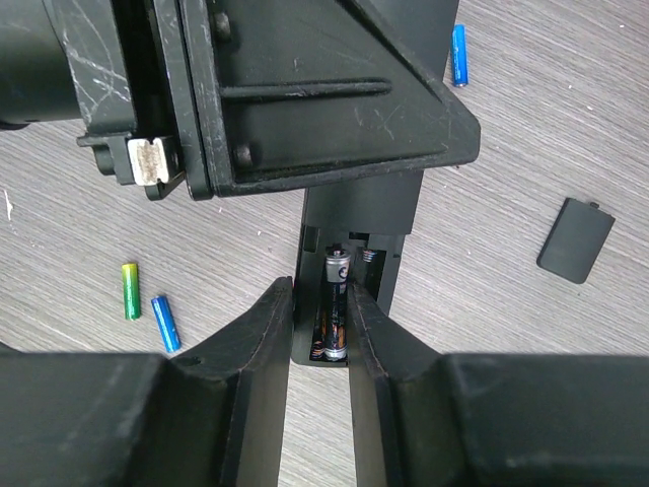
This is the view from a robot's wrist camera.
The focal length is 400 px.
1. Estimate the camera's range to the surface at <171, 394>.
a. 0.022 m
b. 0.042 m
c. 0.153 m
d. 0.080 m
b
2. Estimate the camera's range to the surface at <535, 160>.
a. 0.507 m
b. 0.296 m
b
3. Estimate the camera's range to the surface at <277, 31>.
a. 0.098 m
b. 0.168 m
a
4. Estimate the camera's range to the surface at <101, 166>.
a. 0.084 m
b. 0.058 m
a
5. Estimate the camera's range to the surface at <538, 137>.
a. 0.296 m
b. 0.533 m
a
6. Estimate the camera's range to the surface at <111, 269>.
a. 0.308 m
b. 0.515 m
a
